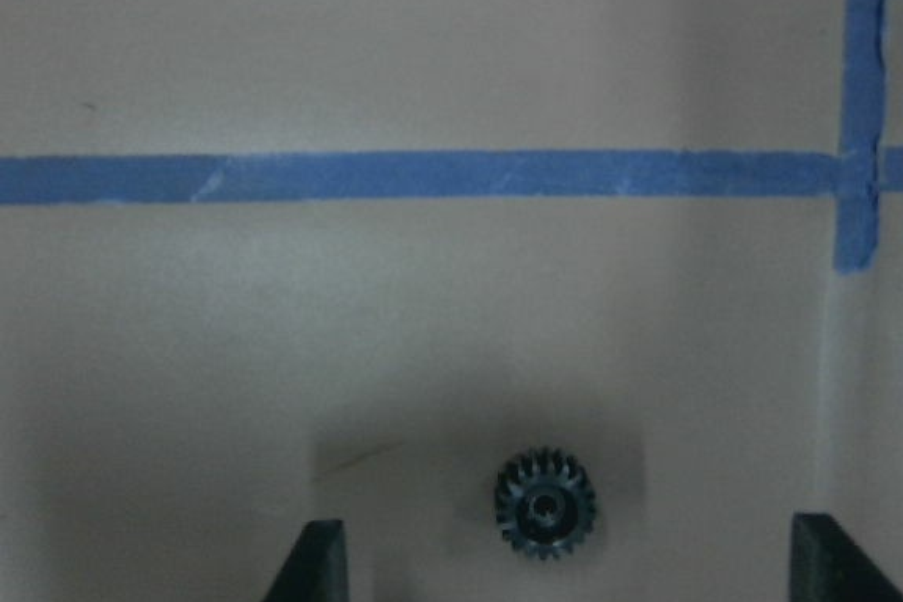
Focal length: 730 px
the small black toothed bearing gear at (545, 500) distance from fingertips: 0.8 centimeters
